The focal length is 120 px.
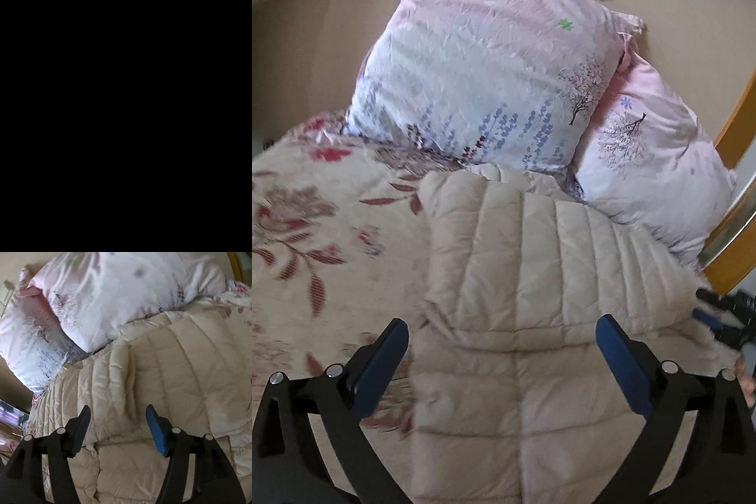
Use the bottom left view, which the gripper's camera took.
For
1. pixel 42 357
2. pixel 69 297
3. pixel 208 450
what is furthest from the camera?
pixel 42 357

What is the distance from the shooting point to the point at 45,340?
11.76 inches

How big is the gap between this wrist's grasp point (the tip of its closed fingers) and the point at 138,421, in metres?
0.035

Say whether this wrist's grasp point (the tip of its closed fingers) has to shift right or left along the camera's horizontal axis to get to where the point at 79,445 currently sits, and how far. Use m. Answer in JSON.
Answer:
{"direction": "left", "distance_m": 0.026}

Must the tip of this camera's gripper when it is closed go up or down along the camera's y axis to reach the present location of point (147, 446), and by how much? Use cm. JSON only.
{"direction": "down", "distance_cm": 4.9}

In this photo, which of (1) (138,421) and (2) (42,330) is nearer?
(1) (138,421)

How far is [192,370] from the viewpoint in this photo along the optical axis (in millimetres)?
132

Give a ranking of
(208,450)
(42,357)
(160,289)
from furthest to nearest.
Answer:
1. (42,357)
2. (160,289)
3. (208,450)

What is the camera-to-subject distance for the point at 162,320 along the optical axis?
22.7cm

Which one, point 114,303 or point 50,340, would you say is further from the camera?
point 50,340

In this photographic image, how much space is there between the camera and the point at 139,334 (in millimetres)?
239

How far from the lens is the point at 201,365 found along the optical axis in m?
0.127

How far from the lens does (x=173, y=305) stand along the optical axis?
226mm

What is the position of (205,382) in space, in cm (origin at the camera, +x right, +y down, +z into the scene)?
(9.3, 0.5, 11.7)

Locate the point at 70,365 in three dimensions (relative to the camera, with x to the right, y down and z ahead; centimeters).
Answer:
(-16.8, -3.8, 33.2)

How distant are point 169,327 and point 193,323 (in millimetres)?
49

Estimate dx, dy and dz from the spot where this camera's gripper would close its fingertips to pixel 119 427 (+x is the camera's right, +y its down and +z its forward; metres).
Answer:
(-0.001, 0.027, 0.017)

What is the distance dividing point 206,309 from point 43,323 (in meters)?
0.456

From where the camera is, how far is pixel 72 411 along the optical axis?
0.234 meters

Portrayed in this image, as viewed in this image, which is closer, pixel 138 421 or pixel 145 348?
pixel 138 421

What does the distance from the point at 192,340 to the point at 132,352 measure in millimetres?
106

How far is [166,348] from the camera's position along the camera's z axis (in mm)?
173

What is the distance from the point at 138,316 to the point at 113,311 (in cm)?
5.7

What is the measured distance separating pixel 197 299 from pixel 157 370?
0.838 feet

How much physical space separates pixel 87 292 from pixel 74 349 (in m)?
0.188

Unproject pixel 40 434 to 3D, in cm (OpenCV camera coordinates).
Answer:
(-25.5, 17.4, 26.1)

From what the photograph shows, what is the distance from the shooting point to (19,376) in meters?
0.378
